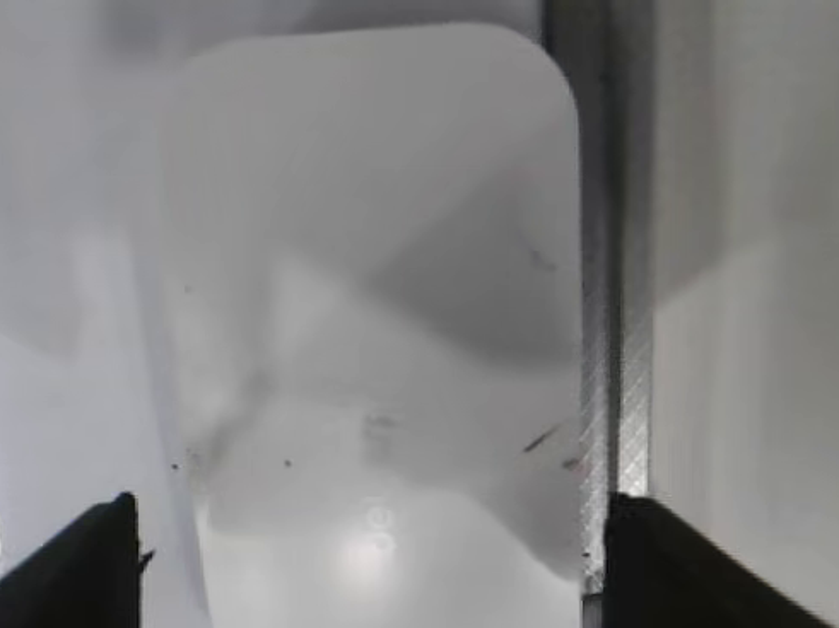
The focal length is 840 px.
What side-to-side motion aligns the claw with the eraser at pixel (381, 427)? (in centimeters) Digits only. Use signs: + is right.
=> 0.3
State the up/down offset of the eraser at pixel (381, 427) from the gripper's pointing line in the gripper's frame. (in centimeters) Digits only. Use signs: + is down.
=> -0.9
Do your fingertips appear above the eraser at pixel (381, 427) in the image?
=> no
